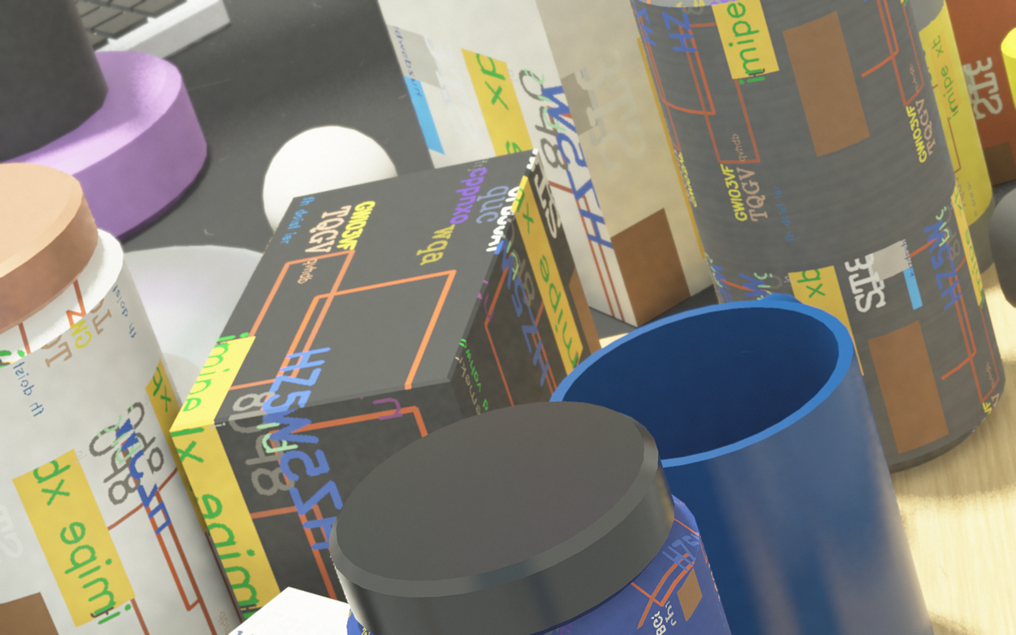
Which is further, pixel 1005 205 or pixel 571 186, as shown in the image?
pixel 571 186

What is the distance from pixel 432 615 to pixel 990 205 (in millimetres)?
332

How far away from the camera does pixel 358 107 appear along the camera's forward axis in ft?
3.398

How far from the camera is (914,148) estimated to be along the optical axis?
67.5 centimetres

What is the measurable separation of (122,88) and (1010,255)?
0.391 m

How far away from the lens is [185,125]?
1011mm

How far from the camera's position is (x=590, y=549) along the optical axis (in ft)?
1.630

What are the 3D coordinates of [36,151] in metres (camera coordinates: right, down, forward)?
(-0.160, -0.056, 0.990)

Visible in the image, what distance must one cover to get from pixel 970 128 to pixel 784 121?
0.130 m

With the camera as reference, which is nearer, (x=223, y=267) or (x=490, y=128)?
(x=490, y=128)

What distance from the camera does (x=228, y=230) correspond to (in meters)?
0.971

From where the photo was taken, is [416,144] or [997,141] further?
[416,144]

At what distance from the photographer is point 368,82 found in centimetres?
105.5

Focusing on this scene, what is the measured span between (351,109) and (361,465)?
378 mm

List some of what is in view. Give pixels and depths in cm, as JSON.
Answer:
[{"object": "mug", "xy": [779, 486], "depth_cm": 58.6}]

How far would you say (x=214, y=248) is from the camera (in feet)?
2.974

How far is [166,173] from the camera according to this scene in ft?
3.270

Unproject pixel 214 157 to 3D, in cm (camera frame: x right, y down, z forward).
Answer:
(-10.4, -5.7, 103.4)
